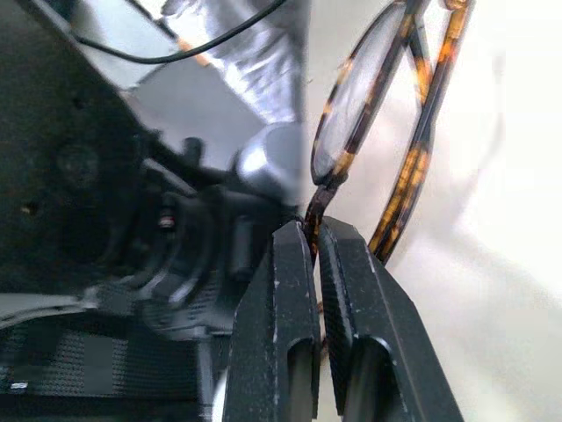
Which is nearer to us in this shot, the spot at column 501, row 51 or the spot at column 338, row 251?
=> the spot at column 338, row 251
The spot at column 361, row 326 nearer to the lens than the spot at column 443, row 306?
=> yep
What's the z-distance of the spot at column 545, row 141 from the camera?
=> 10cm
depth check: the spot at column 532, row 121 vs the spot at column 379, row 265, which is farther
=> the spot at column 532, row 121
How far apart are the spot at column 501, row 51 and the spot at column 443, row 306 in real space, point to point?
=> 9cm
Tell me the distance between the spot at column 532, row 121 and the spot at column 379, row 265.
=> 8cm
